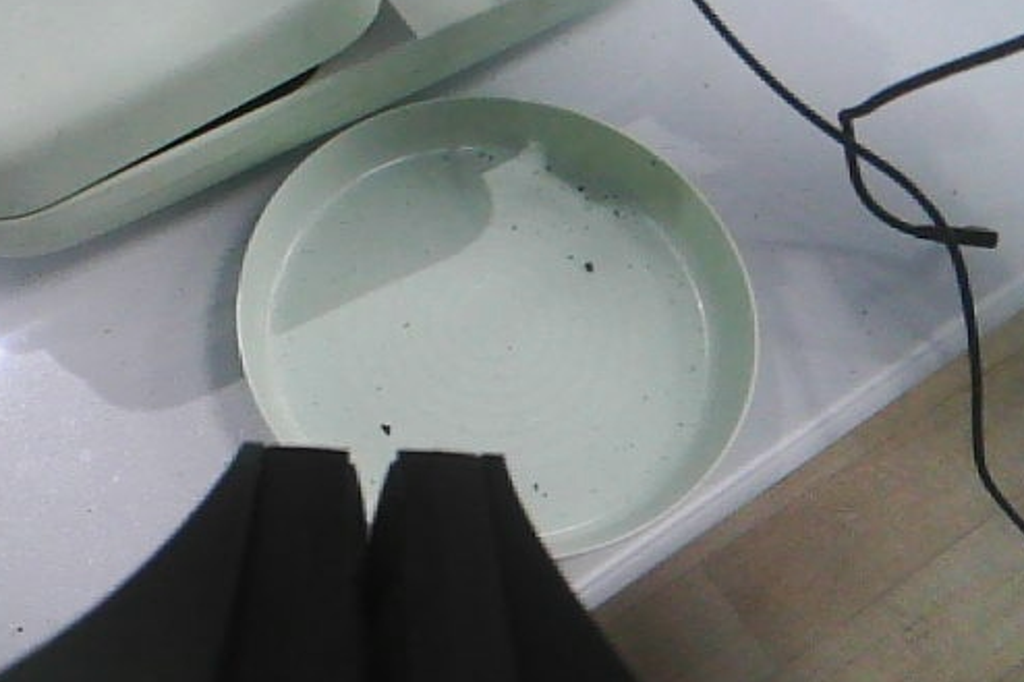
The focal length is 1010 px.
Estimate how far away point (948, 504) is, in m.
1.13
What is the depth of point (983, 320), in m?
0.39
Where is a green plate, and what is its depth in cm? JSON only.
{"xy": [477, 274], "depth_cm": 38.6}
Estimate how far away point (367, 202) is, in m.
0.40
